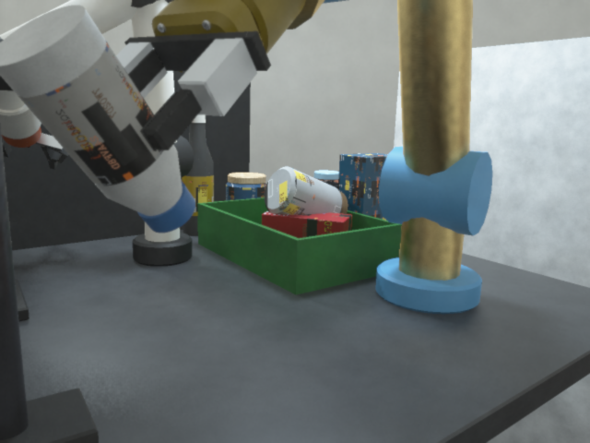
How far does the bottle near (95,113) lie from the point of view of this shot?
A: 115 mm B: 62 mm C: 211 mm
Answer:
C: 211 mm
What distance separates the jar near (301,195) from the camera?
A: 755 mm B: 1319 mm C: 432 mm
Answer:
A: 755 mm
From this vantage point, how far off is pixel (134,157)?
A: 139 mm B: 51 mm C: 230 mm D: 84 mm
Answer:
C: 230 mm
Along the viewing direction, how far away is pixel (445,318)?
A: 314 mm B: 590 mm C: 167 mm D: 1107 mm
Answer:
B: 590 mm
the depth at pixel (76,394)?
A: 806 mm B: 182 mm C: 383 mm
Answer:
C: 383 mm
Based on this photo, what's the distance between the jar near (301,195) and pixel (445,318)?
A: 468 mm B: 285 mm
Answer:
B: 285 mm
